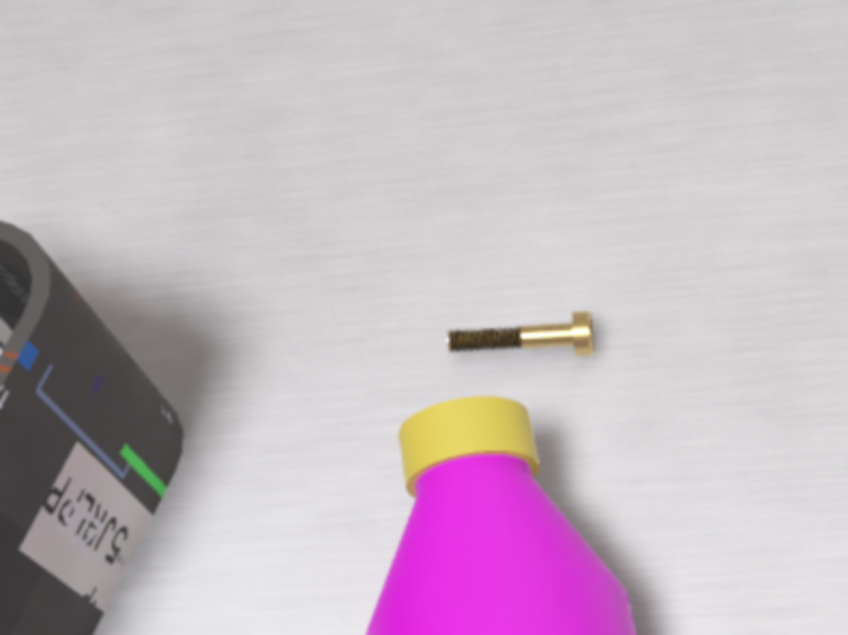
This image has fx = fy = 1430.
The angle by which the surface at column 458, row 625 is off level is 11°.
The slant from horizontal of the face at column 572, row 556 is 54°.
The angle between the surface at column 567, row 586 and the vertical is 53°.
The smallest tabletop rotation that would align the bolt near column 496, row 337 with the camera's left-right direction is 1°.
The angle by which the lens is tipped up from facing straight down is 29°.
